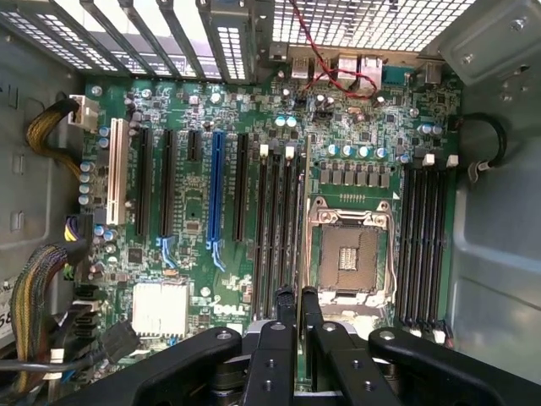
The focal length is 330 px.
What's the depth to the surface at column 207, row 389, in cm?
roughly 9.7 cm
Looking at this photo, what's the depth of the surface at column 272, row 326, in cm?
roughly 11.5 cm
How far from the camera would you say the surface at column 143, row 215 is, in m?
roughly 0.273 m
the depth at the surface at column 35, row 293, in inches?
roughly 7.9 in
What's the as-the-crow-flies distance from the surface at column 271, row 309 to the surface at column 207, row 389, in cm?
roughly 19.1 cm
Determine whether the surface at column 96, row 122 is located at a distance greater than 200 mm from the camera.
yes
